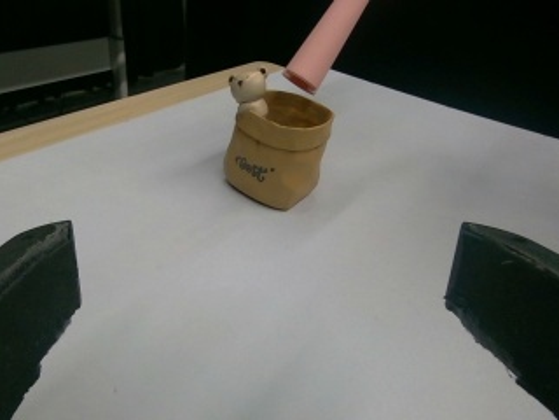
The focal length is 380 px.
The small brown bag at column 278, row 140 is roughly 7.3 centimetres across.
